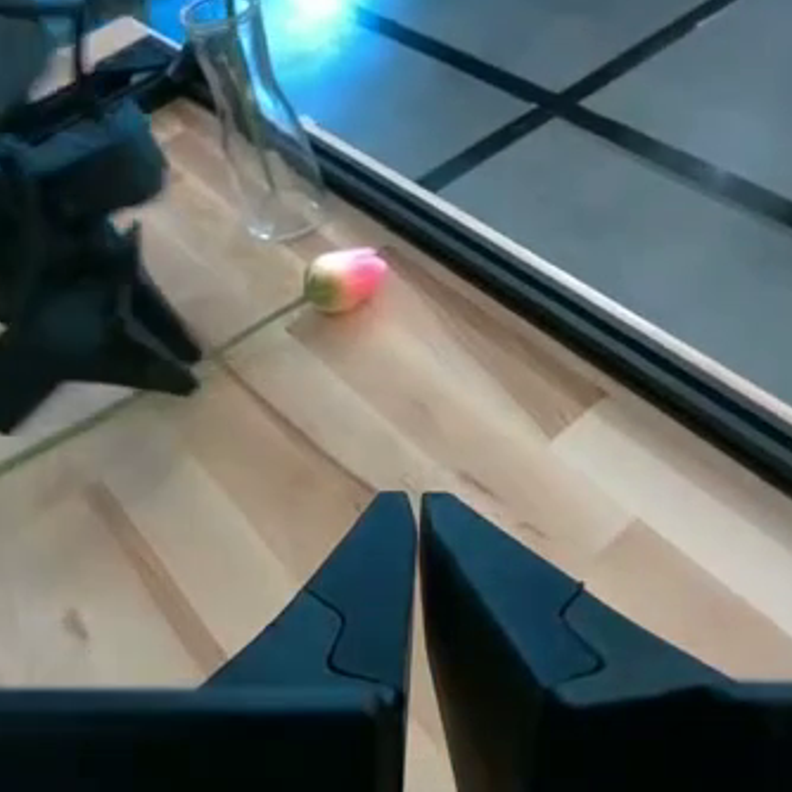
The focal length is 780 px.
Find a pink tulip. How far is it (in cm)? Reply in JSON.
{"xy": [342, 280], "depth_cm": 43.5}
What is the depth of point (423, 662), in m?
0.32
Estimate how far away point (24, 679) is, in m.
0.35
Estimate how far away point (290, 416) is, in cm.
41.5
